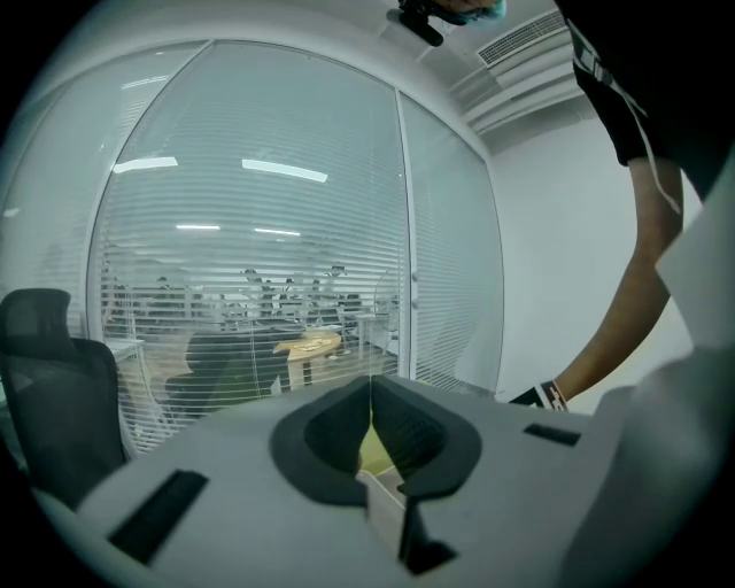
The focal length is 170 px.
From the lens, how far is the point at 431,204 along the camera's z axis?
71.1 cm

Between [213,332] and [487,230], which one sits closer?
[213,332]

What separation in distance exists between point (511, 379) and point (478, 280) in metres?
0.897

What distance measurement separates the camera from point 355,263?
53.8 centimetres

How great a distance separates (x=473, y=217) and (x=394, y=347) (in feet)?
2.963

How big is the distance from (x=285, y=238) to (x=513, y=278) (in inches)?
59.95

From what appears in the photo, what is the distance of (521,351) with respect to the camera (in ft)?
3.355

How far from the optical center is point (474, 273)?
2.917 ft

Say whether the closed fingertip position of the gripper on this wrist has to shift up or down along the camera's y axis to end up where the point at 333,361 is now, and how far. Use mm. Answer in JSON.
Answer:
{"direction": "down", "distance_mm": 161}

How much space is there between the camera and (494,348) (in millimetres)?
1053

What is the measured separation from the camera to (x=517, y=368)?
1028mm

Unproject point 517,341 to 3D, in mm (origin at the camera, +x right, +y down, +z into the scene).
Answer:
(1137, 377, 1058)

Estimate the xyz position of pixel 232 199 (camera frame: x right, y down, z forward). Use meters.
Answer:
(-0.358, -0.246, 0.356)

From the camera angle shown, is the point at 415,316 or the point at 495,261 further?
the point at 495,261

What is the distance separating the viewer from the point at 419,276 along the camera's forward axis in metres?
0.661

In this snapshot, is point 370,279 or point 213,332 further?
point 370,279

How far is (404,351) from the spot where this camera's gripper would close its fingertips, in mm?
558

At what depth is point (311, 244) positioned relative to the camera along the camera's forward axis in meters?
0.471

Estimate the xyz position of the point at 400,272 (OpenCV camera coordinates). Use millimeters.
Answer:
(116, -71, 621)

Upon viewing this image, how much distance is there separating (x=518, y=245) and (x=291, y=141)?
1599 mm

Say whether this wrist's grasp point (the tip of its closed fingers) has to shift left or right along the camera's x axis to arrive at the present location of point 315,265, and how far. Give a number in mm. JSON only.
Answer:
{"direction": "left", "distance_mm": 159}

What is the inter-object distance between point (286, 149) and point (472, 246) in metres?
0.983

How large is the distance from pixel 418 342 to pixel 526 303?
3.506 feet

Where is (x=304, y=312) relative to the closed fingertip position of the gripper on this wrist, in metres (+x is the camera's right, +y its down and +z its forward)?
(-0.186, 0.005, 0.359)

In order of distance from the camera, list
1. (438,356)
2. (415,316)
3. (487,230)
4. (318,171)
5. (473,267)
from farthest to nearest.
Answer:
(487,230) → (473,267) → (438,356) → (415,316) → (318,171)

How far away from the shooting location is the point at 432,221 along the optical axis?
0.710 m

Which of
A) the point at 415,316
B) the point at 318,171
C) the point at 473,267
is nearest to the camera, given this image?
the point at 318,171
